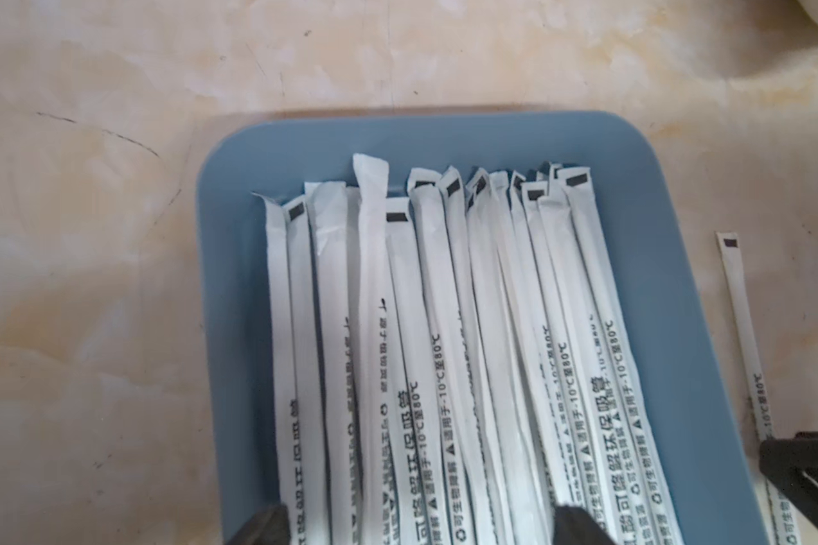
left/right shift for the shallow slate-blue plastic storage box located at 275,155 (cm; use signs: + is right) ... -5.2
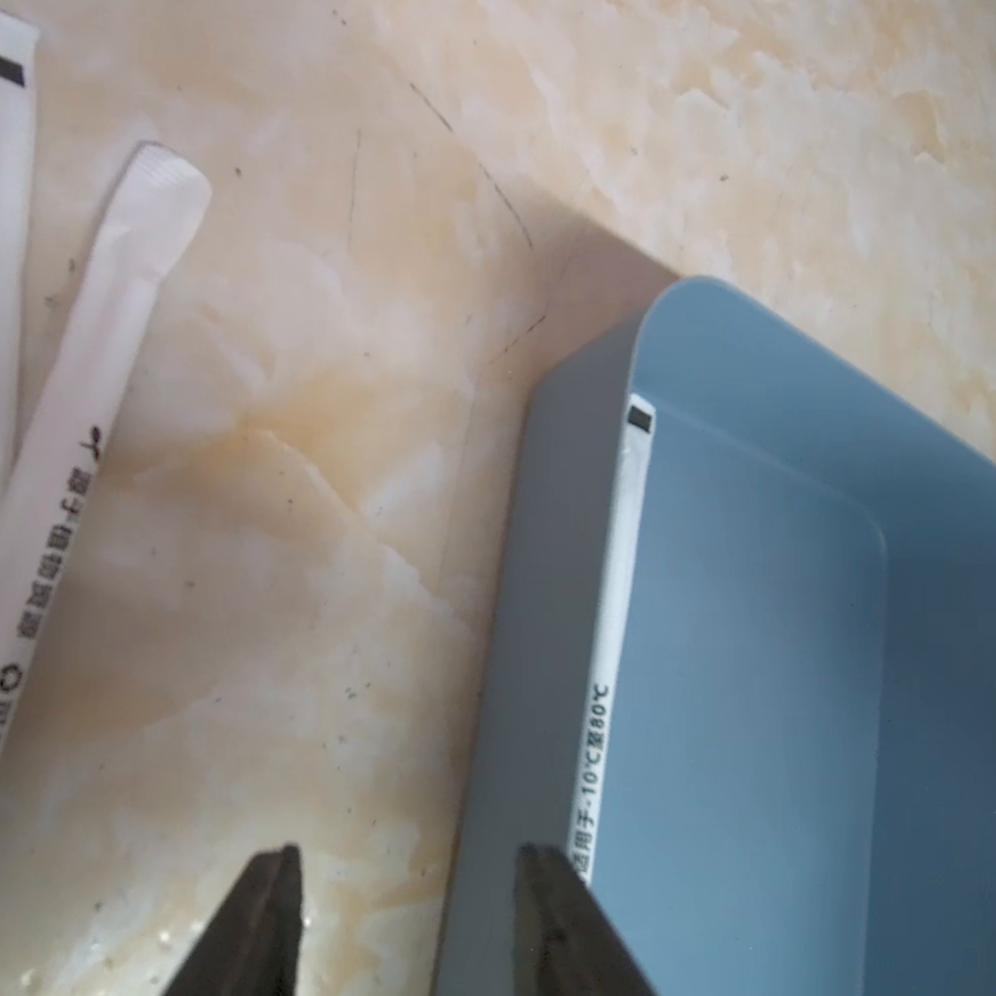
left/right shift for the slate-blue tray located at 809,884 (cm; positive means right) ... 12.6
